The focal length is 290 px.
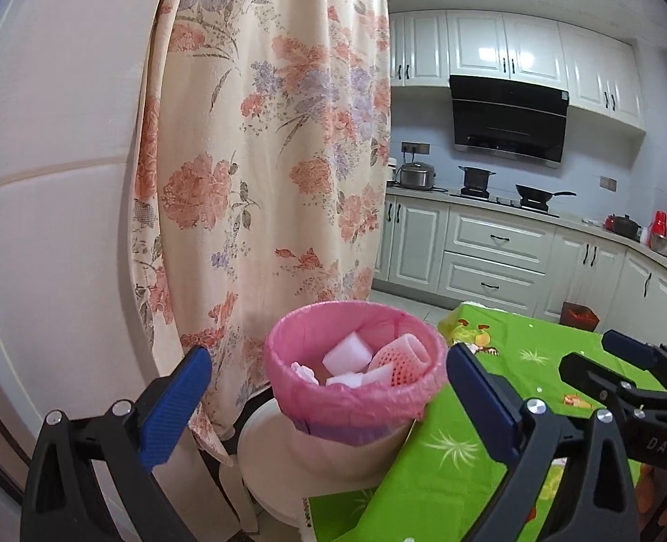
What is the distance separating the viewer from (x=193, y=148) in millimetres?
290

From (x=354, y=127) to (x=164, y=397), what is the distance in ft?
2.162

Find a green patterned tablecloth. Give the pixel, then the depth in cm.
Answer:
(470, 449), 27.1 cm

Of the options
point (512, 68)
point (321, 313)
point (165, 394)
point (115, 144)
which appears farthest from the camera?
point (512, 68)

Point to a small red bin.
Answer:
(578, 317)

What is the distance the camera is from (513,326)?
0.542 meters

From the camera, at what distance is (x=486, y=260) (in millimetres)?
1684

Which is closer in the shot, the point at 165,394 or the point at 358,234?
the point at 165,394

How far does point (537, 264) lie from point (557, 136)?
989 mm

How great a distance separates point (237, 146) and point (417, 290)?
185.9 cm

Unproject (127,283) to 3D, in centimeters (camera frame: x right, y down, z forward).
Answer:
(-22.7, 1.5, 25.5)

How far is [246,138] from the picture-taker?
38.3 cm

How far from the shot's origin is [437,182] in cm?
221.5

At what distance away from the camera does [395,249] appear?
2034mm

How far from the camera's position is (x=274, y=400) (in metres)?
0.521

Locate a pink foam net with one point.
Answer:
(400, 359)

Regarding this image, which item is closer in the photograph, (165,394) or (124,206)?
(165,394)

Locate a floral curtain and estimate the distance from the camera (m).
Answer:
[261, 171], 0.429 m

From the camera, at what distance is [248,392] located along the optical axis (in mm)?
502

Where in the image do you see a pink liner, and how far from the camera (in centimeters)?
(354, 398), 26.2 centimeters

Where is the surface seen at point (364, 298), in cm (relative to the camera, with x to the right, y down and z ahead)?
(9.1, 8.0, 83.7)

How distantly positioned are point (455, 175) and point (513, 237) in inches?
32.09

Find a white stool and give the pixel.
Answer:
[275,472]
